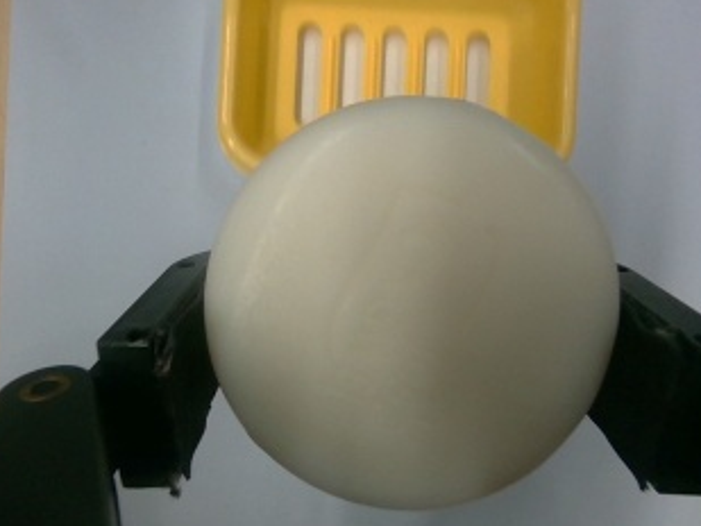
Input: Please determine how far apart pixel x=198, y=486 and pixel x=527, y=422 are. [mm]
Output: 190 mm
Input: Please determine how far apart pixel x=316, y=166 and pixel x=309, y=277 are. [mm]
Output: 15 mm
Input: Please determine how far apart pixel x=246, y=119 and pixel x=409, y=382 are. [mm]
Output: 148 mm
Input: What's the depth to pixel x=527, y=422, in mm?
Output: 64 mm
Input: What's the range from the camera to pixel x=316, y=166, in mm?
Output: 64 mm
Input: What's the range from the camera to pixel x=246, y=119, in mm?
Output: 184 mm
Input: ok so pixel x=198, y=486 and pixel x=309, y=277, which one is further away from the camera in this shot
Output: Pixel x=198, y=486
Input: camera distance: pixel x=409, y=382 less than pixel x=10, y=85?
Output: Yes
